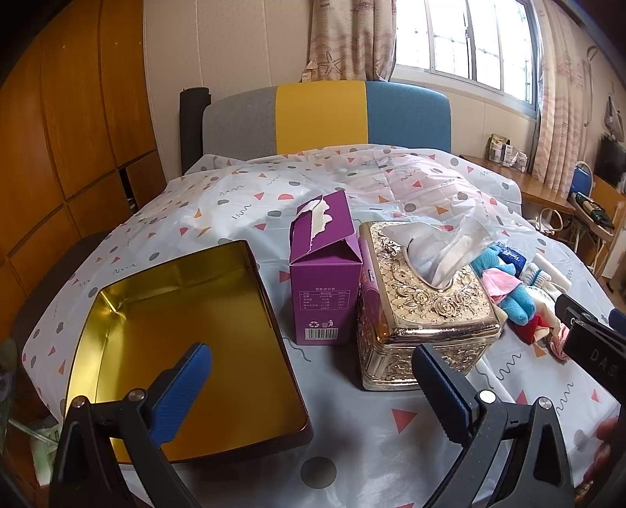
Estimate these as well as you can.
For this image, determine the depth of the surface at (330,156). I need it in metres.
0.838 metres.
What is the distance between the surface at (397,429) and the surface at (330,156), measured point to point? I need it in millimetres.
881 millimetres.
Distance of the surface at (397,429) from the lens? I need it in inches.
7.2 inches.
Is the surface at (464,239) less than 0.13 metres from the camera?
No.
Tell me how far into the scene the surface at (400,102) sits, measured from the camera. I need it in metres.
0.754 metres.
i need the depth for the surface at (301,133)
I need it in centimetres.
87.0 centimetres.
